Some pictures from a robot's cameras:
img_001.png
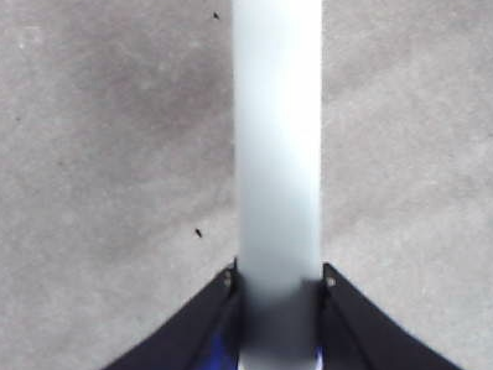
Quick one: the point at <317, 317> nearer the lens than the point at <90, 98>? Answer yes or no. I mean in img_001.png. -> Yes.
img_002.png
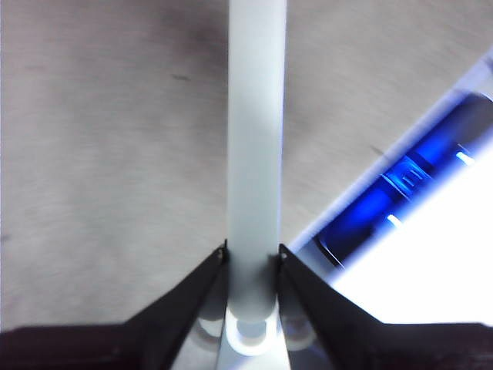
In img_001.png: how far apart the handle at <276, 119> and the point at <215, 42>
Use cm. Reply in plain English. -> approx 21.3 cm
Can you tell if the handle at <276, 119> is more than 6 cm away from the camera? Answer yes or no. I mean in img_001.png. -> Yes.
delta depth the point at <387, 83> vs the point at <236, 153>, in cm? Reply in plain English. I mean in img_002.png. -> by 13.7 cm
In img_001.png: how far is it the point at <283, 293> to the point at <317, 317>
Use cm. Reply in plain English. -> I get 1.1 cm.
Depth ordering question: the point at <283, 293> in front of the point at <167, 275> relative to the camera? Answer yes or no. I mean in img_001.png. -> Yes.
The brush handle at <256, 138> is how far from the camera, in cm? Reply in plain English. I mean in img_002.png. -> Maybe 10.8 cm.
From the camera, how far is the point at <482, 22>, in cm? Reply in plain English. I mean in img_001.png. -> 31.5 cm or so.
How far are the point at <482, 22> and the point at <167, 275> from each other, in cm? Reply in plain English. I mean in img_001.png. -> That's roughly 22.5 cm.
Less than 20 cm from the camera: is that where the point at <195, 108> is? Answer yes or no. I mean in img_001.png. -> No.
